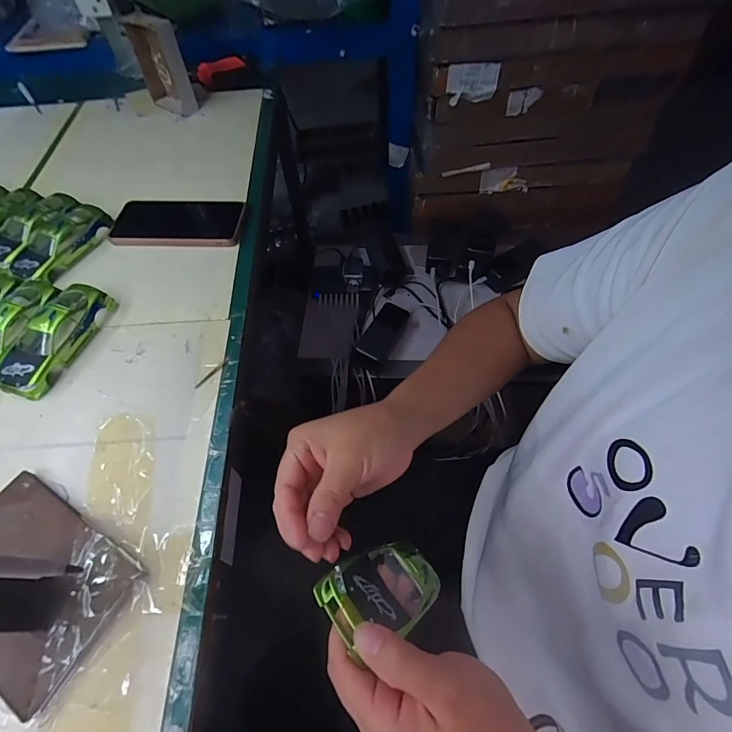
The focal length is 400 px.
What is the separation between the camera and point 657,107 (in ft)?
2.476

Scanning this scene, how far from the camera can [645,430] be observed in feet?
0.802

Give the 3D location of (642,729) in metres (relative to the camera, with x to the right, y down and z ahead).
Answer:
(0.172, 0.226, 0.248)

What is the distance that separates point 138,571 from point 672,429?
1.218 ft

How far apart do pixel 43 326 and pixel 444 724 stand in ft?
1.507

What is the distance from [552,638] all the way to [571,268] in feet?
1.009

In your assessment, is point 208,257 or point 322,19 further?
point 322,19

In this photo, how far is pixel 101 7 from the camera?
0.626m

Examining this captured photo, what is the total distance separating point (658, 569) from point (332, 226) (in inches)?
42.07

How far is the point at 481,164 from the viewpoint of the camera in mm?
827

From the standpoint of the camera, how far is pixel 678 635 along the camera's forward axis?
0.688ft

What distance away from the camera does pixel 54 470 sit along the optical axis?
34.7 centimetres

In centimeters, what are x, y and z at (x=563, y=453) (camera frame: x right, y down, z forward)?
(15.5, 6.9, 31.2)

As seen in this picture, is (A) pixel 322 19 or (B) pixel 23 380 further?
(A) pixel 322 19

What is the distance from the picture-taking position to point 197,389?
1.269 feet

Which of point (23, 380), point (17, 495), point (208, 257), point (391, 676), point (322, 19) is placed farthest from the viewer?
point (322, 19)

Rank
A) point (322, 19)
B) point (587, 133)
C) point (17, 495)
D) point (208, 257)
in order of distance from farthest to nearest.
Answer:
point (587, 133) → point (322, 19) → point (208, 257) → point (17, 495)

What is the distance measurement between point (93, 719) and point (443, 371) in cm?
34.2

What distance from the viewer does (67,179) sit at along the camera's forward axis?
0.554 meters

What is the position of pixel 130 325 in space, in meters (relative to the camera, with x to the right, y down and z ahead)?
(-0.256, -0.043, 0.431)

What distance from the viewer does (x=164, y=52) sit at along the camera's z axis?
1.980 feet

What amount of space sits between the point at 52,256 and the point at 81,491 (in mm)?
295

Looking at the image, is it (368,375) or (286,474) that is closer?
(286,474)
